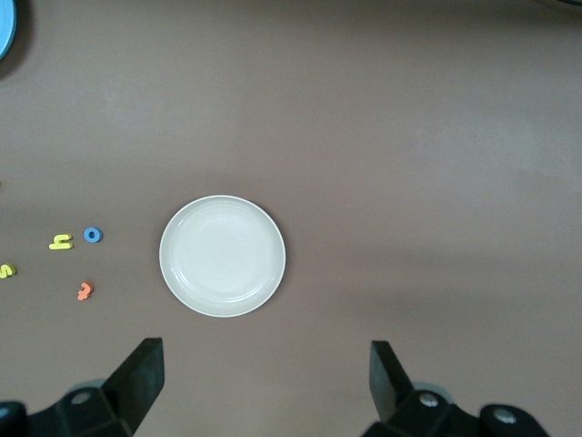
how wide would u say the beige plate at pixel [222, 255] is
Report lengths in cm. Roughly is fine. 20
